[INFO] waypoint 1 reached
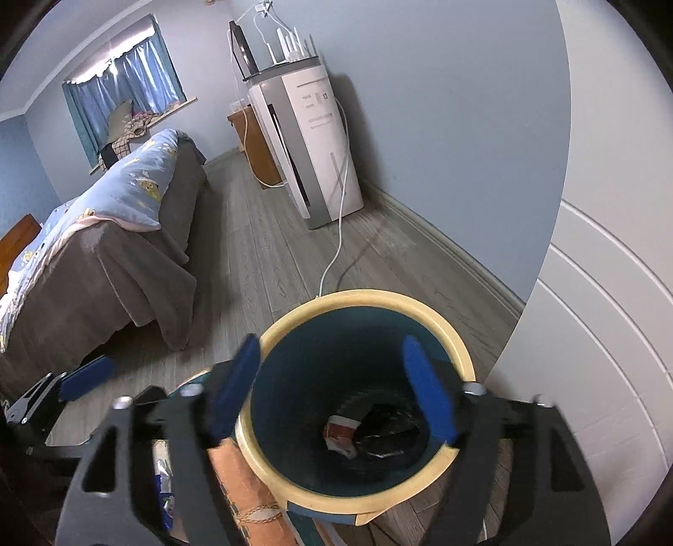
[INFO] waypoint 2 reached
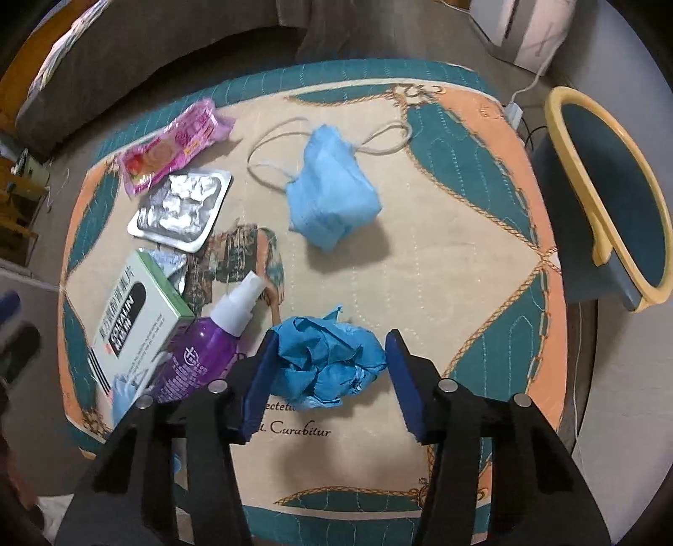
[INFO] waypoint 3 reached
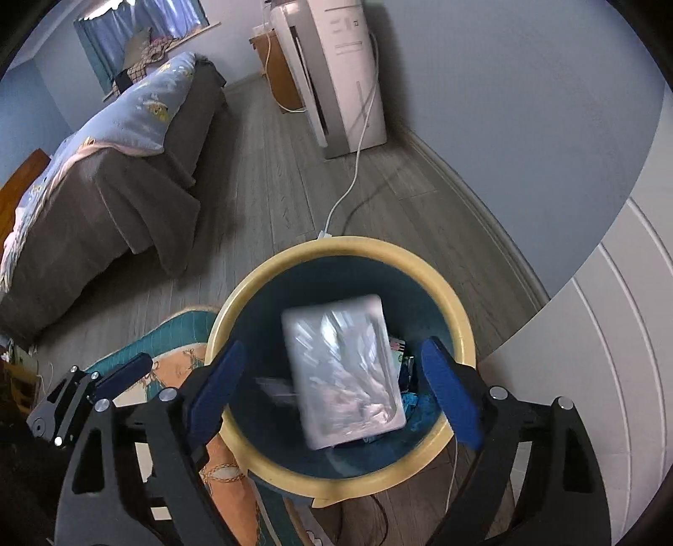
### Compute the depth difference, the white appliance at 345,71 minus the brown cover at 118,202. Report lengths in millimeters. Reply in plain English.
From the camera, the white appliance at 345,71 is more distant than the brown cover at 118,202 by 101 mm.

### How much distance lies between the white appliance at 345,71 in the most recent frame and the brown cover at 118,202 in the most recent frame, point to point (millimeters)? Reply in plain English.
The white appliance at 345,71 in the most recent frame and the brown cover at 118,202 in the most recent frame are 737 mm apart.

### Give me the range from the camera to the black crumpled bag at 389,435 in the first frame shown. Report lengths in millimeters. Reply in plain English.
The black crumpled bag at 389,435 in the first frame shown has a depth from the camera of 367 mm.

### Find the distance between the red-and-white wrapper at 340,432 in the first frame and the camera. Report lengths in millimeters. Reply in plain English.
From where the picture was taken, the red-and-white wrapper at 340,432 in the first frame is about 413 mm away.

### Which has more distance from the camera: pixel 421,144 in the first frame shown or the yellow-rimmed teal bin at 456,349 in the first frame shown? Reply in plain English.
For the yellow-rimmed teal bin at 456,349 in the first frame shown versus pixel 421,144 in the first frame shown, the deeper object is pixel 421,144 in the first frame shown.

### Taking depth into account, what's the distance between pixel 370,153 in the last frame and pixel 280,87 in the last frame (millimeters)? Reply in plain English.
The actual distance between pixel 370,153 in the last frame and pixel 280,87 in the last frame is close to 766 mm.

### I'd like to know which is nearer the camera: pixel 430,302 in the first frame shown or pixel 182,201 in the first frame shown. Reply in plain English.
Of pixel 430,302 in the first frame shown and pixel 182,201 in the first frame shown, nearest the camera position is pixel 430,302 in the first frame shown.

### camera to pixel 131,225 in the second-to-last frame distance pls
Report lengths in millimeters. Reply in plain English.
Pixel 131,225 in the second-to-last frame is at a depth of 187 mm.

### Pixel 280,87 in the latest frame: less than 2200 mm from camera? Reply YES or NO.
YES.

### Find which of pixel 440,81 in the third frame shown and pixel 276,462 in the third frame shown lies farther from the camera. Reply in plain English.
For pixel 440,81 in the third frame shown versus pixel 276,462 in the third frame shown, the deeper object is pixel 440,81 in the third frame shown.

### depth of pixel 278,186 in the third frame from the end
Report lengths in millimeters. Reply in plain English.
Pixel 278,186 in the third frame from the end lies at roughly 1404 mm from the camera.

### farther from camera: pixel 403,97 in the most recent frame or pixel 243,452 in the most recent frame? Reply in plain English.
Of pixel 403,97 in the most recent frame and pixel 243,452 in the most recent frame, the one with the larger depth is pixel 403,97 in the most recent frame.

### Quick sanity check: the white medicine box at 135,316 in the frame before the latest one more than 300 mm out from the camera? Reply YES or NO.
NO.

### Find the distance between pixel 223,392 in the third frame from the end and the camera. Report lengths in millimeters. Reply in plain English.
From where the picture was taken, pixel 223,392 in the third frame from the end is about 82 mm away.

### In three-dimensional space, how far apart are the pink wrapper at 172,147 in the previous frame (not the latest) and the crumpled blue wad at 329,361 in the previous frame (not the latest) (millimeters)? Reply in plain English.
The direct distance between the pink wrapper at 172,147 in the previous frame (not the latest) and the crumpled blue wad at 329,361 in the previous frame (not the latest) works out to 218 mm.

